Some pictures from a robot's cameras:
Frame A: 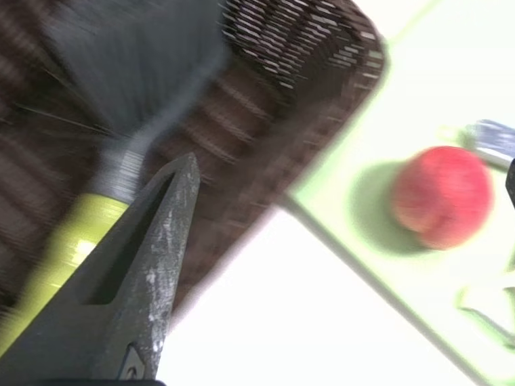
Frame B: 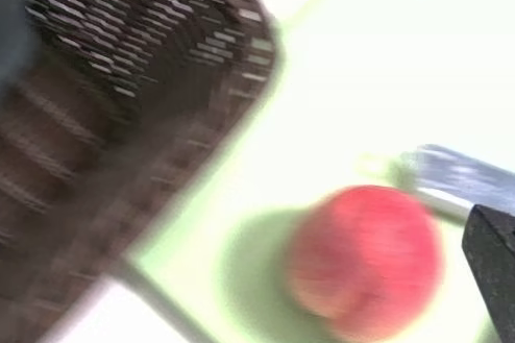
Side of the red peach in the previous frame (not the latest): right.
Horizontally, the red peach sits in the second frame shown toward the right.
